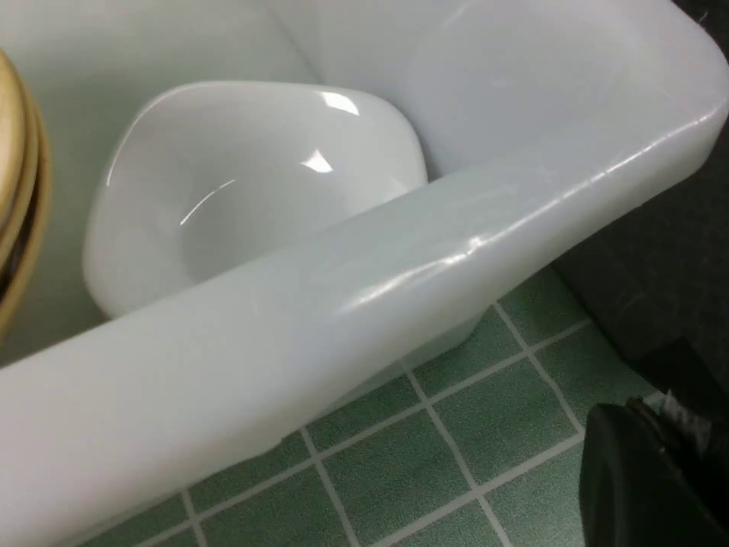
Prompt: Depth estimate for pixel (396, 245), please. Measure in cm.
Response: 13.8

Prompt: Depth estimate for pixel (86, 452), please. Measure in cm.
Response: 11.7

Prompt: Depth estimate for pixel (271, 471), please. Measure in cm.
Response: 26.4

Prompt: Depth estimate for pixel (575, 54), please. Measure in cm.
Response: 18.4

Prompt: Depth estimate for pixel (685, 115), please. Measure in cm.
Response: 15.3

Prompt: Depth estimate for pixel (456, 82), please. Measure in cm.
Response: 24.4

